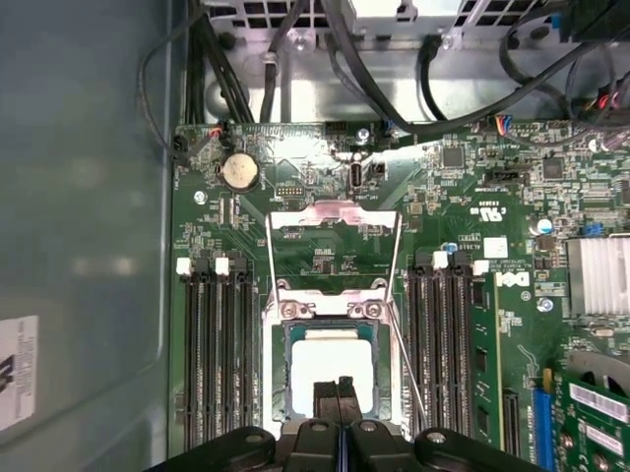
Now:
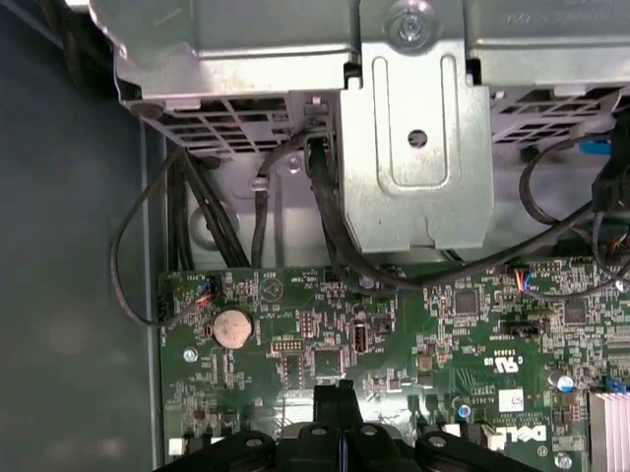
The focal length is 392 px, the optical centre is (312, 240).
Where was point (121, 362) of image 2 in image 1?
[140, 170]
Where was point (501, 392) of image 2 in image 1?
[486, 240]
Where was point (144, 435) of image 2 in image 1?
[154, 256]
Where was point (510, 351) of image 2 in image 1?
[494, 202]
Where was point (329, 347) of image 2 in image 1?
[327, 193]
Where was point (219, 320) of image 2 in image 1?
[228, 162]
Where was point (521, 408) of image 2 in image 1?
[505, 255]
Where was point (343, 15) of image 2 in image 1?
out of view
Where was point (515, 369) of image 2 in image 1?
[499, 218]
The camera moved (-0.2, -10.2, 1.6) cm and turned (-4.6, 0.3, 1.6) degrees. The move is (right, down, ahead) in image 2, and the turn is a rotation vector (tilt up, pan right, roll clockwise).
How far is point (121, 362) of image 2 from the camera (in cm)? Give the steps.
In image 1: (140, 170)
Lens distortion: small
Corrected for the turn = (140, 170) rotated by (4.6, -0.3, -1.6) degrees = (132, 142)
Shift in y = 142 - 362 = -220 px
Pixels from centre = 142 - 240 = -98 px
Depth = (focal length * move down - pixels from centre * move ahead) / shift = (392 * (-10.2) - (-98) * 1.6) / (-220) = (-3998.4 - (-156.8)) / (-220) = -3841.6 / (-220) = 17.5 cm
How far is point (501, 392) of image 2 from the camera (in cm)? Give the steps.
In image 1: (486, 240)
Lens distortion: small
Corrected for the turn = (486, 240) rotated by (4.6, -0.3, -1.6) degrees = (484, 204)
Shift in y = 204 - 392 = -188 px
Pixels from centre = 204 - 240 = -36 px
Depth = (focal length * move down - pixels from centre * move ahead) / shift = (392 * (-10.2) - (-36) * 1.6) / (-188) = (-3998.4 - (-57.6)) / (-188) = -3940.8 / (-188) = 21.0 cm
